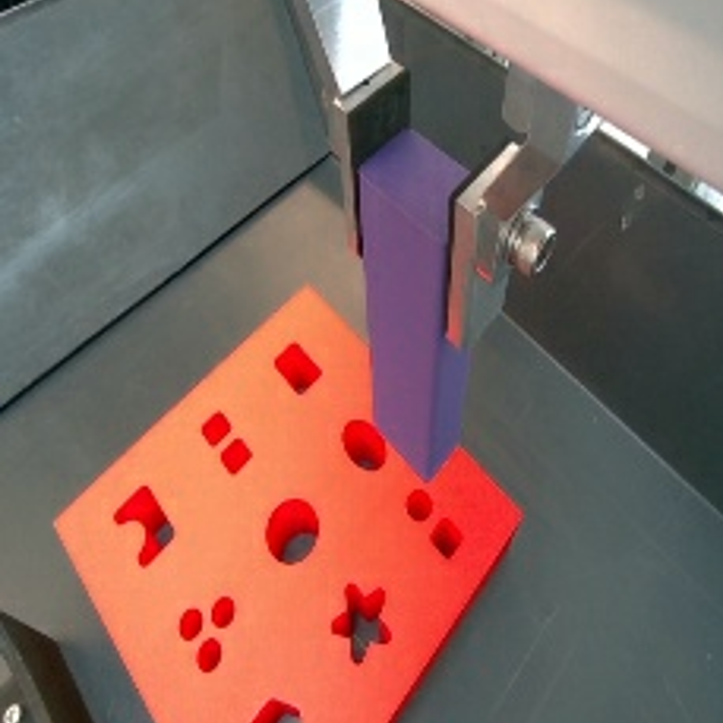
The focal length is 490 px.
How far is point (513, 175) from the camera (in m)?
0.11
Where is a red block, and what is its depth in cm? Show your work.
Pixel: (241, 560)
Endpoints: (153, 431), (405, 696)
Apparent size = √((405 - 153)² + (696 - 431)²) = 366 px
Real size ≈ 22.7 cm
Depth = focal length × real size / apparent size = 490 × 22.7 / 366 = 30.4 cm
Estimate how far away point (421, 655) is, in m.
0.30
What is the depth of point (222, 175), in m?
0.51
